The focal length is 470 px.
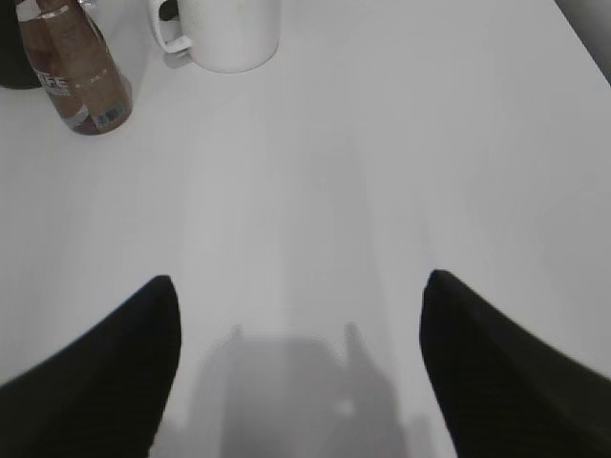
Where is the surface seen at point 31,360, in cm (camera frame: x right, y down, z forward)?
(-16.4, 8.8, 28.1)

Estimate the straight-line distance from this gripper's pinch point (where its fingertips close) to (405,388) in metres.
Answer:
0.176

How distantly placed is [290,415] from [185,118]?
0.255 m

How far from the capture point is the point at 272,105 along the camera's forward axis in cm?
40.7

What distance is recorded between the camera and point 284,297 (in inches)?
11.91

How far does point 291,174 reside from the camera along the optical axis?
14.24 inches

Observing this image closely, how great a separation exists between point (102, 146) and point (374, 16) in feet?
0.967

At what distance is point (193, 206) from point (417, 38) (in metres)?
0.278

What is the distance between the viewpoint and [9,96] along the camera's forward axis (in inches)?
16.51

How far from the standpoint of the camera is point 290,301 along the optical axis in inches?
11.82

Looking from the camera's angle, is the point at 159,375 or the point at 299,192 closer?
the point at 159,375

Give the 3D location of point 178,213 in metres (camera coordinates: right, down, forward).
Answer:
(-0.094, 0.001, 0.342)

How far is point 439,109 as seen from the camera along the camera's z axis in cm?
40.2

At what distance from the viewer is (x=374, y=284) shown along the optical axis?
307 mm

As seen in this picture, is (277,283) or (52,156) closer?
(277,283)

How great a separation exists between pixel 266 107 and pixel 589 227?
0.265m

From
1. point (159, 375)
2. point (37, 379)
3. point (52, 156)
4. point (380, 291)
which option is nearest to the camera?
point (37, 379)

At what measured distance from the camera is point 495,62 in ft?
1.434

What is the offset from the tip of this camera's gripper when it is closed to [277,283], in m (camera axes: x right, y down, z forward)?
(-0.019, 0.022, 0.187)

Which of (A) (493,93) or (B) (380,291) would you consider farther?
(A) (493,93)

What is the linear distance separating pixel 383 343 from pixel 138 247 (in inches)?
6.93

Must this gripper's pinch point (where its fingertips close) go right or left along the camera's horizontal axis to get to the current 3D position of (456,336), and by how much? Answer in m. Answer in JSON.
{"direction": "right", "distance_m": 0.033}

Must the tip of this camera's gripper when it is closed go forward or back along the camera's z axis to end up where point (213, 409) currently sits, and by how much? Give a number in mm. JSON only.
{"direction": "forward", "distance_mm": 143}

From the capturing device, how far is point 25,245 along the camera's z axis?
1.073ft

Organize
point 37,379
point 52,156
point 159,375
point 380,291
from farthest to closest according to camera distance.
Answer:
point 52,156, point 380,291, point 159,375, point 37,379

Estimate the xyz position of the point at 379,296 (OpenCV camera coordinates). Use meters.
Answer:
(0.046, 0.055, 0.302)

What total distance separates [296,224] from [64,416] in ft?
0.893
